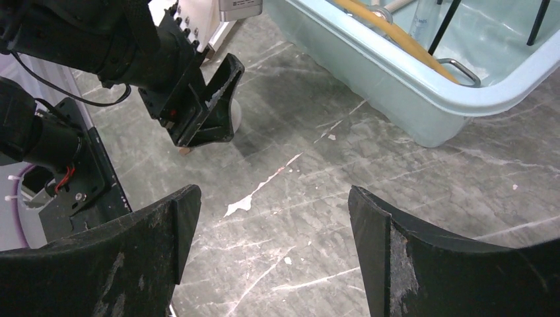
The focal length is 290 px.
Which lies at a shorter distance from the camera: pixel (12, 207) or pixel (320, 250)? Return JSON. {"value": "pixel (320, 250)"}
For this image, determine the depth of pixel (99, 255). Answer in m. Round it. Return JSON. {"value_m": 0.07}
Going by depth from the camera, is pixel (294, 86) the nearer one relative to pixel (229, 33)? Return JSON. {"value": true}
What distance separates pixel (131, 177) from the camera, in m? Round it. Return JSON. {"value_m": 0.39}
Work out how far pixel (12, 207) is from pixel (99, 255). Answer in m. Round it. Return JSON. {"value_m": 0.51}
